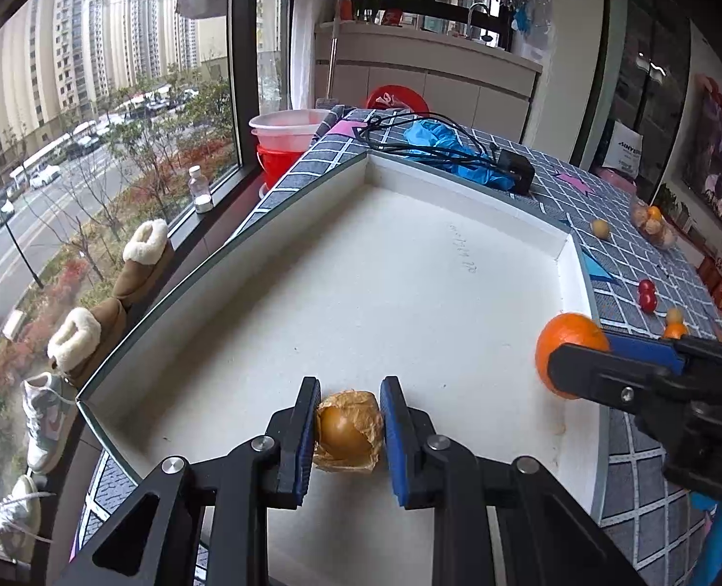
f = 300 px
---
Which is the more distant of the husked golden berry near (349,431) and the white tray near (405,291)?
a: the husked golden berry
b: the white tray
b
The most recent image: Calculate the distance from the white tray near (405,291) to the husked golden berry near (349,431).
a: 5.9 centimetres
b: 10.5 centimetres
b
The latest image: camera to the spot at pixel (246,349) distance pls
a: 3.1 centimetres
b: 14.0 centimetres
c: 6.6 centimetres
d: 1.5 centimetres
b
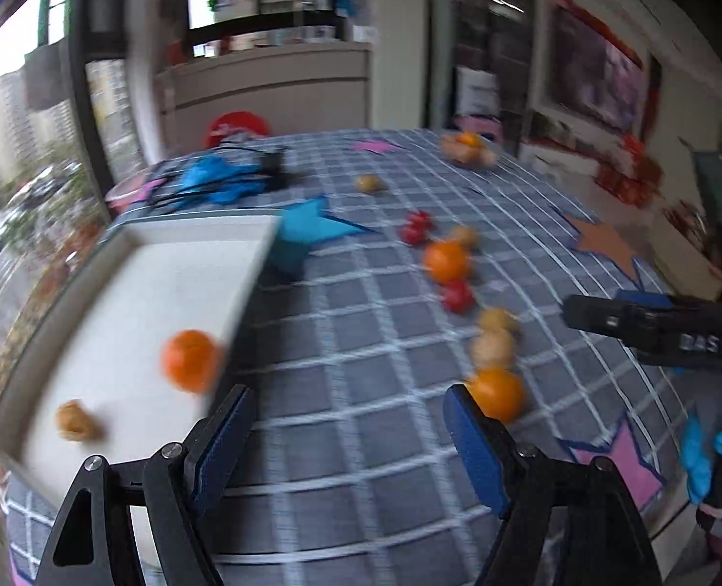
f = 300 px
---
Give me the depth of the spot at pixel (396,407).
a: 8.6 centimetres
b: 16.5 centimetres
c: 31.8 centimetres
b
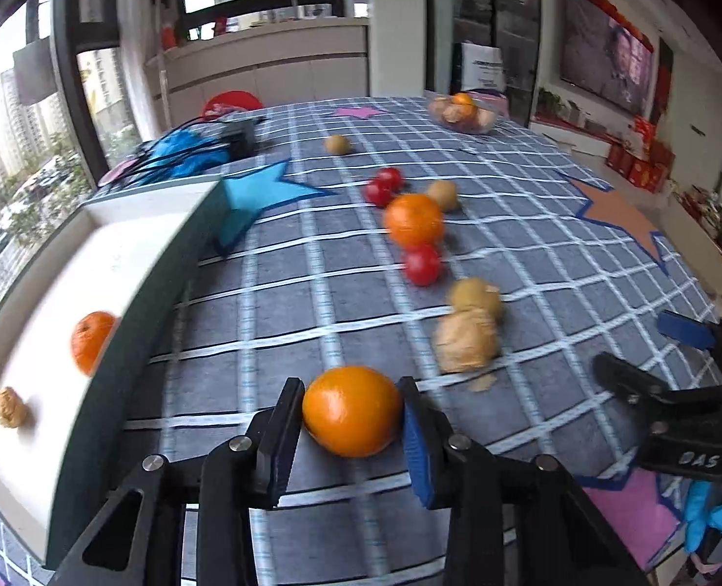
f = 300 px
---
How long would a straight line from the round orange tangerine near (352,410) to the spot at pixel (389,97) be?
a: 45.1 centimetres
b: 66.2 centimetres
b
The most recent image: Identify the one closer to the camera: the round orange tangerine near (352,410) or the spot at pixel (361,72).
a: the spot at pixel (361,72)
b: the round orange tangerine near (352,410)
b
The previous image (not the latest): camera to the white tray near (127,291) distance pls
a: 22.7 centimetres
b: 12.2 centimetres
a
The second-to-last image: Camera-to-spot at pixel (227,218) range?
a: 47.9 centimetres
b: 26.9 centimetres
b
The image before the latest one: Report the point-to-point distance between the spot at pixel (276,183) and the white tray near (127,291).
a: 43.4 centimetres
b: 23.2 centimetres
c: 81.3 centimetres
b
